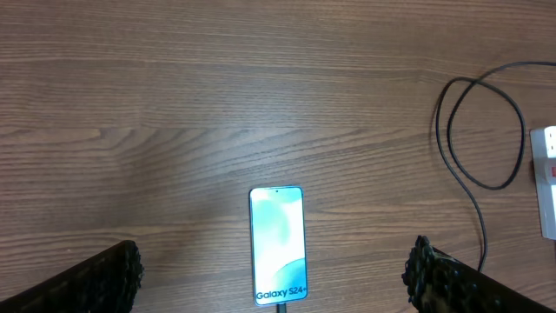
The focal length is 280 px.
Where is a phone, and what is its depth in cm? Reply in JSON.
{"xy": [281, 285], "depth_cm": 38.7}
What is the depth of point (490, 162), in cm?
50.6
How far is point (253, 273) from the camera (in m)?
0.382
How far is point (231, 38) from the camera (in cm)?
40.1
